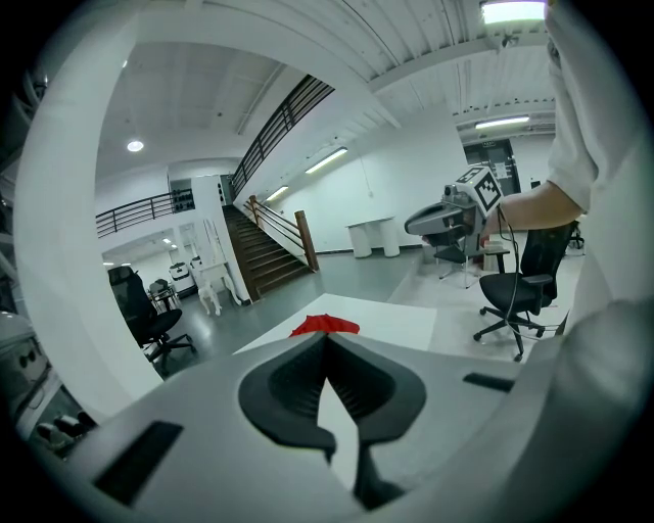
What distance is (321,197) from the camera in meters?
4.143

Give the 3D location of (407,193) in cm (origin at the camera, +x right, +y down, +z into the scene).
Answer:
(161.3, -128.8, 268.5)

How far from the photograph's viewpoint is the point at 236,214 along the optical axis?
481.5cm

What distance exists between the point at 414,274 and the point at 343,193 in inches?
98.82

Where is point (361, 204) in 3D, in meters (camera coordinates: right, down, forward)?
(0.849, -1.273, 3.445)

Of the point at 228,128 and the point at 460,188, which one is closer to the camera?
the point at 460,188

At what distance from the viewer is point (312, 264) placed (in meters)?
3.216

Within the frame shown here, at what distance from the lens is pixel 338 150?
8.884ft

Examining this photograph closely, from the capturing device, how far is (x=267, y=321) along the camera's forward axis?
1708 millimetres

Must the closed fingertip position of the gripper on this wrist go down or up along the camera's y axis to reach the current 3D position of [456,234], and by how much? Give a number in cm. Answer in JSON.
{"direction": "up", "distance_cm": 10.1}

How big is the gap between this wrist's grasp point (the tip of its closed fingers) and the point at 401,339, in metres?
0.449

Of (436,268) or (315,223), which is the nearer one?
(436,268)

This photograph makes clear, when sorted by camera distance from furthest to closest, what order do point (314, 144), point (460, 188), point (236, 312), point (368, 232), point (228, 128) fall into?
point (228, 128), point (368, 232), point (314, 144), point (236, 312), point (460, 188)

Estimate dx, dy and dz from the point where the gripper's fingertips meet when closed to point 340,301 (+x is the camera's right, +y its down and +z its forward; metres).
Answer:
(0.075, 0.170, 0.674)

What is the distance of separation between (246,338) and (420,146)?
3.956 m

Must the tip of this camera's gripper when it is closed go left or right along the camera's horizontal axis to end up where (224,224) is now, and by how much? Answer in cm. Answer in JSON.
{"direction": "left", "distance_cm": 150.9}

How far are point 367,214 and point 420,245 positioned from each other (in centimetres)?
136.2

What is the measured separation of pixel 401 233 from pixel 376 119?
7.663 ft

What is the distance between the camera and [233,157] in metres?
5.353

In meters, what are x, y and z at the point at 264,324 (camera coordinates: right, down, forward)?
(-0.707, 0.762, 1.653)

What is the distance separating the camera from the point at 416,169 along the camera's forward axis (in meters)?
2.401

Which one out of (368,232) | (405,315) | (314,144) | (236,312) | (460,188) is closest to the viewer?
(460,188)

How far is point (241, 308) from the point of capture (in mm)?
2177

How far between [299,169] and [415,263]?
3.737 meters

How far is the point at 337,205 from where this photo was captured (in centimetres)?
387.5

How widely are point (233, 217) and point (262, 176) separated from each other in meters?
1.818

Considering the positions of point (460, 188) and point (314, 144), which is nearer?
point (460, 188)
